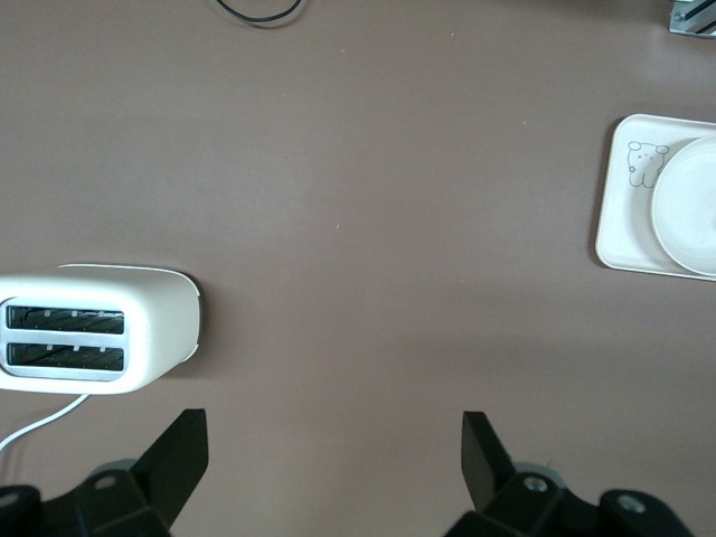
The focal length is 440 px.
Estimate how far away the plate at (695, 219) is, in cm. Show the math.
Actual size ≈ 17.1 cm
Edges: (683, 148), (683, 266)
Size in pixels = 266 - 148 = 118 px
Distance from the camera = focal length · actual size / size in pixels = 440 · 17.1 / 118 = 63.8 cm
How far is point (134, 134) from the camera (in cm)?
60.8
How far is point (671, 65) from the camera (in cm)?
61.8
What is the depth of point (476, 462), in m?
0.13
